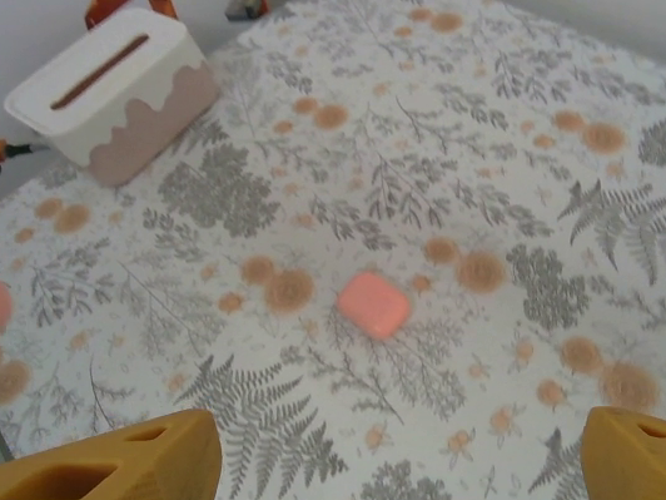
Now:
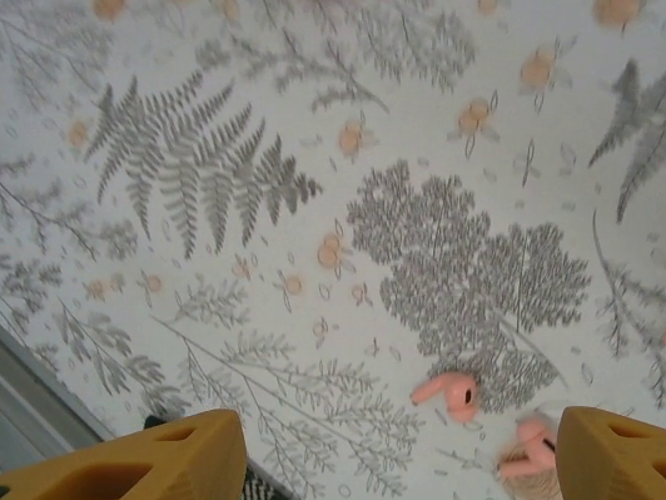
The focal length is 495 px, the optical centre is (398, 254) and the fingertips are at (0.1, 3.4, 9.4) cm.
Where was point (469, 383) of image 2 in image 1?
out of view
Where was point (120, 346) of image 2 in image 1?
out of view
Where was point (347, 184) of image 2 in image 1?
[365, 469]
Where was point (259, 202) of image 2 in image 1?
[299, 467]
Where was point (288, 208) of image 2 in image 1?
[319, 477]
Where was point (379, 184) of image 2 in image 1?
[388, 474]
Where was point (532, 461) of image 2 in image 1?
out of view
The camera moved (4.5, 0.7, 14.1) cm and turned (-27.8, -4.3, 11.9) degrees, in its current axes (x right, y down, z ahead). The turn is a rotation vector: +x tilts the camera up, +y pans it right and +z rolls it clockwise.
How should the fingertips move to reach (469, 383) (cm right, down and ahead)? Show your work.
Same point in image 1: out of view, so can't triangulate
Estimated depth ≈ 22.3 cm
Right of the camera = (x - centre x) · depth / focal length = (469 - 398) · 22.3 / 495 = 3.2 cm
Down from the camera = (y - centre y) · depth / focal length = (383 - 254) · 22.3 / 495 = 5.8 cm
Offset = (right, down, depth) - fingertips = (3.2, 5.8, 22.3) - (0.1, 3.4, 9.4) = (3.1, 2.4, 12.9) cm
Between the fingers? no
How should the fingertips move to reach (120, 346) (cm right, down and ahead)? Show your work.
Same point in image 1: out of view, so can't triangulate
Estimated depth ≈ 28.7 cm
Right of the camera ≈ -16.3 cm
Down from the camera ≈ 5.4 cm
Offset = (right, down, depth) - fingertips = (-16.3, 5.4, 28.7) - (0.1, 3.4, 9.4) = (-16.4, 2.0, 19.3) cm
Between the fingers? no
